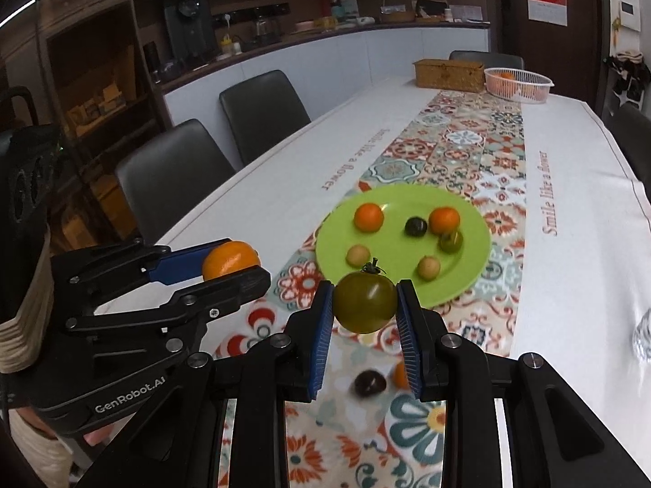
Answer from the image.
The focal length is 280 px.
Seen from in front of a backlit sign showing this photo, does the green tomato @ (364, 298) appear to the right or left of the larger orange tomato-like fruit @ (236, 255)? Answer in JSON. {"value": "right"}
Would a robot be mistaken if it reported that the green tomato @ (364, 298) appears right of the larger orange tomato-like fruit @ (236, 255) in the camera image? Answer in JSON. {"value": "no"}
